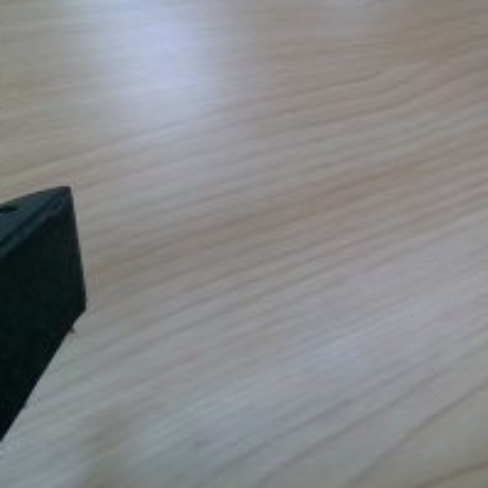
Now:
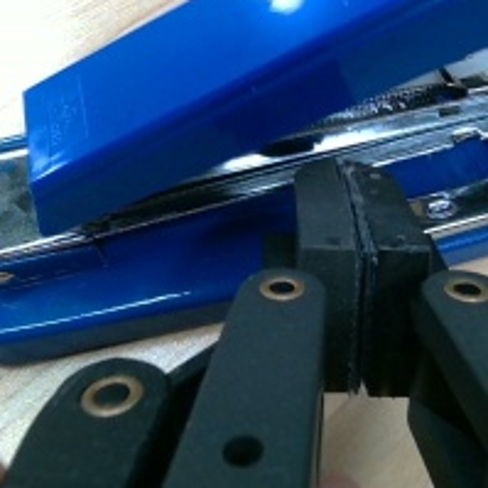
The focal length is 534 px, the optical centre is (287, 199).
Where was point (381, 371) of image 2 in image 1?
out of view
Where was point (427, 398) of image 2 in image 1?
out of view
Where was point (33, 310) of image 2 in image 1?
out of view
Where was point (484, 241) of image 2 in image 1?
out of view
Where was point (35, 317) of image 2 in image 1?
out of view
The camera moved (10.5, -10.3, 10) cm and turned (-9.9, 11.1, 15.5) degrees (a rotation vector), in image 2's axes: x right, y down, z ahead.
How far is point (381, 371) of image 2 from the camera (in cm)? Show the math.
Match in image 1: out of view, so can't triangulate
Depth ≈ 7.6 cm
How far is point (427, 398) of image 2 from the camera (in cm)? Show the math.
Match in image 1: out of view, so can't triangulate
Depth ≈ 7.0 cm
